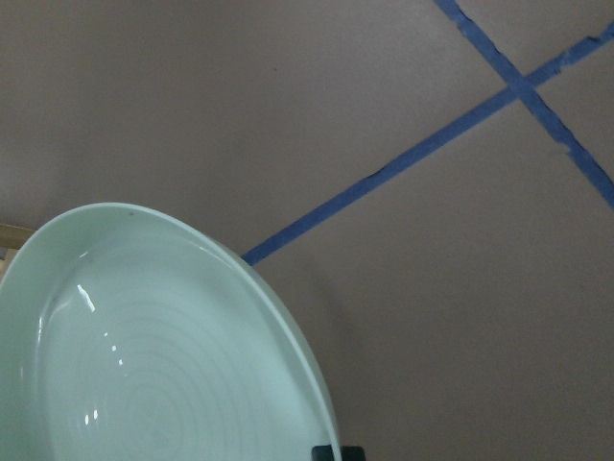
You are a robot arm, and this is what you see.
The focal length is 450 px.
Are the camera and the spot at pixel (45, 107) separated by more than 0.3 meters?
Yes
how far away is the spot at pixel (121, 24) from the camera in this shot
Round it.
0.35 meters
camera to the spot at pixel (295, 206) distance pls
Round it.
0.28 meters
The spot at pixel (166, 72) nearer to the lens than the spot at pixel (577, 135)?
No
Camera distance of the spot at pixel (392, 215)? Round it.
0.26 meters
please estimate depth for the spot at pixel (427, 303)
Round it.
0.25 meters
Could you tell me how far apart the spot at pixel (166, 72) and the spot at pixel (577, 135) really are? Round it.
0.27 meters
